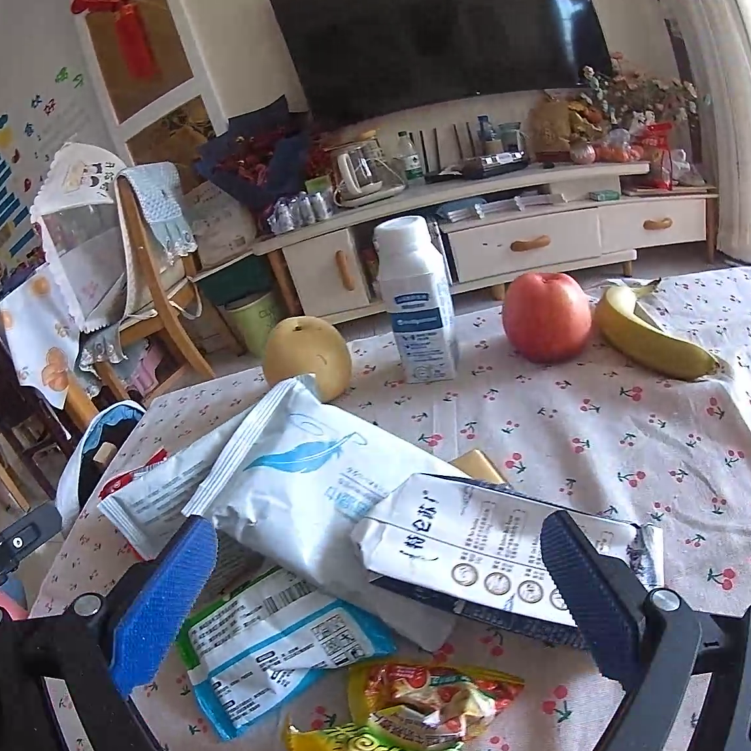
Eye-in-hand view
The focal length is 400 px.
Any idea how wide the white bottle at column 413, row 274 is?
Answer: Approximately 0.05 m.
Not the pixel distance, the real one: how far is the red apple at column 548, row 316 from the white packet at column 300, row 451?
Answer: Around 0.21 m, point to point.
Can you tell me which is farther away, the white packet at column 300, row 451 or the white bottle at column 413, row 274?
Answer: The white bottle is the more distant one.
What is the distance between the camera and the red apple at column 548, row 316?
Answer: It's 0.29 m away.
